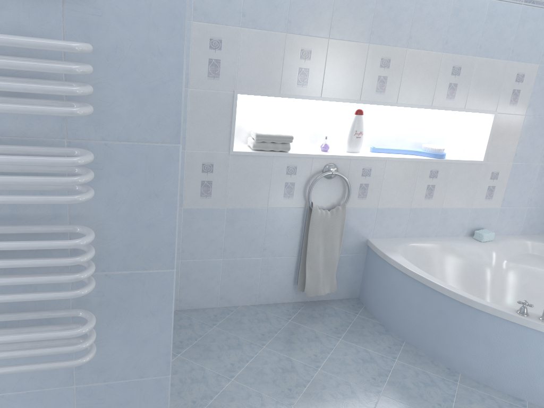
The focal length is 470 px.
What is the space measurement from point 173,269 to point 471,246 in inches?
103

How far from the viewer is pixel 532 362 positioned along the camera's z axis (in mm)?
2366

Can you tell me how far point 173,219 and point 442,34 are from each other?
2.32 metres

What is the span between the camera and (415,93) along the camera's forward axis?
290cm

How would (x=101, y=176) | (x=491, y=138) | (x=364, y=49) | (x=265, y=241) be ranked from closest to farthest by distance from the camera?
(x=101, y=176) → (x=364, y=49) → (x=265, y=241) → (x=491, y=138)

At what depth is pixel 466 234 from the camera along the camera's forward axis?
3.39 meters

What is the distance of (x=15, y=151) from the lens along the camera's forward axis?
98cm

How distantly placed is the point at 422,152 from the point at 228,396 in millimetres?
1960

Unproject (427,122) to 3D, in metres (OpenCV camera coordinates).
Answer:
(1.06, -0.55, 3.22)

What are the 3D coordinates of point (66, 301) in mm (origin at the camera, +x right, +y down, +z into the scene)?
(-512, 243, 1172)

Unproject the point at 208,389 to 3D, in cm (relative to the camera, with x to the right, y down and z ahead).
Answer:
(-30, 89, 226)

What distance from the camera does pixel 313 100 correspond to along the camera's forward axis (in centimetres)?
271

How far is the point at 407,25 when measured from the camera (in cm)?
274

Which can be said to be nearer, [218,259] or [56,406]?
[56,406]

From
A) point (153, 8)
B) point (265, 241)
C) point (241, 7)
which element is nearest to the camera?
point (153, 8)

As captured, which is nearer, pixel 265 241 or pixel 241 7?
pixel 241 7

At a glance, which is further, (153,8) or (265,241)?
(265,241)

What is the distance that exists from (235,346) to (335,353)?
0.56 metres

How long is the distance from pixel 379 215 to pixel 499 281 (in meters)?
0.96

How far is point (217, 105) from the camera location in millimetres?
2559

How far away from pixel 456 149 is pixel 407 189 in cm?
57

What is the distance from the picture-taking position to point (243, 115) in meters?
2.82

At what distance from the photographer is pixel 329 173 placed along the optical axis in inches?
112
